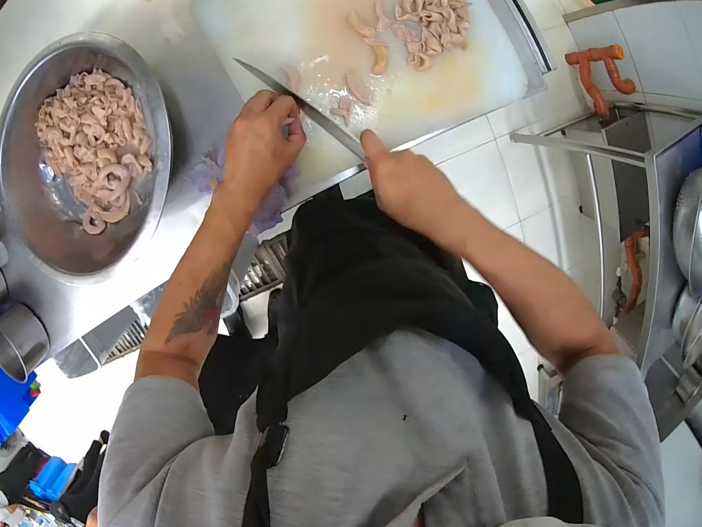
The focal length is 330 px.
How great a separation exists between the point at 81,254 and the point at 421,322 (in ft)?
1.775

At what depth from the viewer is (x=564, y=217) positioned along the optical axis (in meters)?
1.492

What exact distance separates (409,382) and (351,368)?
0.050 m

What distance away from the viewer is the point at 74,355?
105.8 cm

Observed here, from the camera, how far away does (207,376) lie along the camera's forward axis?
1529 mm

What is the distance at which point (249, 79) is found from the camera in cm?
37.2

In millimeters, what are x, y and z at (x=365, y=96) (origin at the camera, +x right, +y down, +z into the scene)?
(26, -218, 390)

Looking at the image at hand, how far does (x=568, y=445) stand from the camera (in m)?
0.172

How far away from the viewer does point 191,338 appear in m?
0.338

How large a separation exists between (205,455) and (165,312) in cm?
21.2

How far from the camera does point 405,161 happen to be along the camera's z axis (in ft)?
1.120

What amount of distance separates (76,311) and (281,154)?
581 millimetres

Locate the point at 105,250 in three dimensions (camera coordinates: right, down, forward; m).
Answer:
(-0.410, -0.027, 0.438)

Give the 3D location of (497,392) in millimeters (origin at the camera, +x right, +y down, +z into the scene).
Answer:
(122, 101, 232)

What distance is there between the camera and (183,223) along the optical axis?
0.459 meters

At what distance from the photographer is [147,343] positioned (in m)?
0.321

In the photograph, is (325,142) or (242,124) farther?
(325,142)

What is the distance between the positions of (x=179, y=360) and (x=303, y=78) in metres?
0.387

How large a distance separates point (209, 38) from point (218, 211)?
0.911ft
